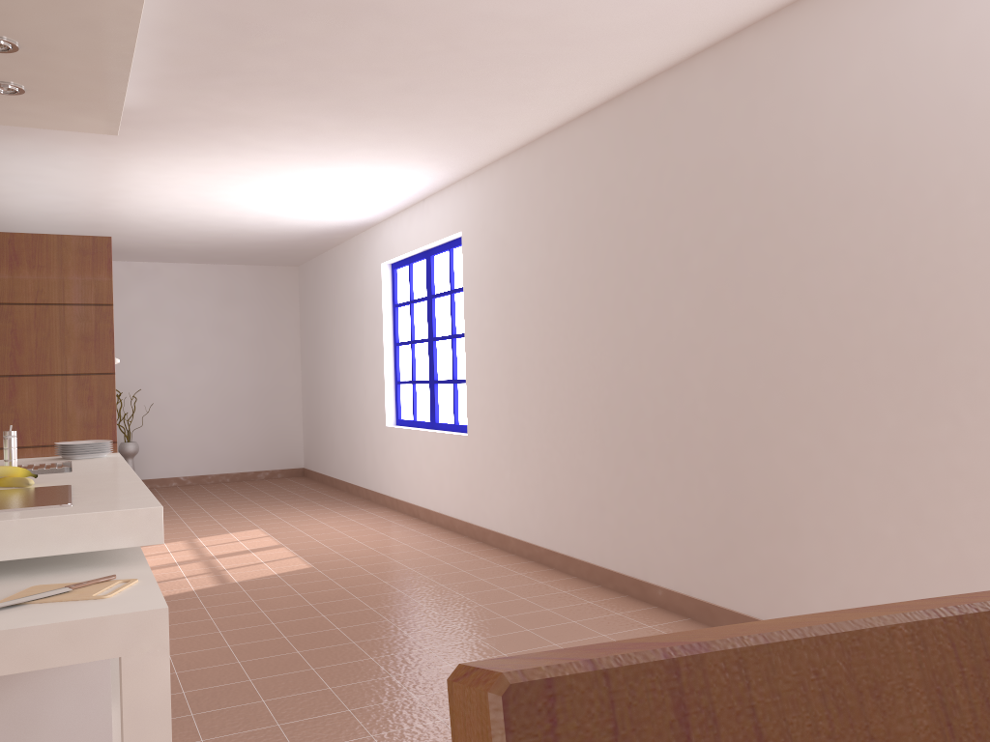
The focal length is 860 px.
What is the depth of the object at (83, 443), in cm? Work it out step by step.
Opposite edges: (55, 443), (112, 442)
Real span ~ 26.4 cm
Span in the image = sqrt((112 - 55)**2 + (443 - 442)**2) = 57 px
Depth = focal length * real span / span in the image = 860 * 26.4 / 57 = 398.3 cm
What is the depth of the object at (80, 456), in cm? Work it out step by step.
Opposite edges: (56, 456), (109, 454)
Real span ~ 24.5 cm
Span in the image = sqrt((109 - 56)**2 + (456 - 454)**2) = 53 px
Depth = focal length * real span / span in the image = 860 * 24.5 / 53 = 397.5 cm
